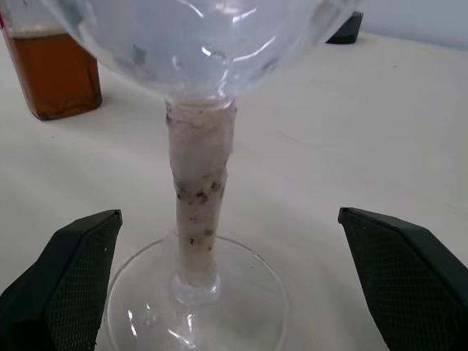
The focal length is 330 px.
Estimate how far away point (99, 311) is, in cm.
8.0
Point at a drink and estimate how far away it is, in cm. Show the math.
Position in the image: (56, 70)
Endpoints: (44, 30), (72, 115)
Span in pixels = √((72 − 44)² + (115 − 30)²) = 89 px
True span ≈ 6.7 cm
Depth = focal length × true span ÷ span in pixels = 330 × 6.7 ÷ 89 = 24.8 cm
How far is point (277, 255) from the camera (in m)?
0.139
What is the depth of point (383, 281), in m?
0.078
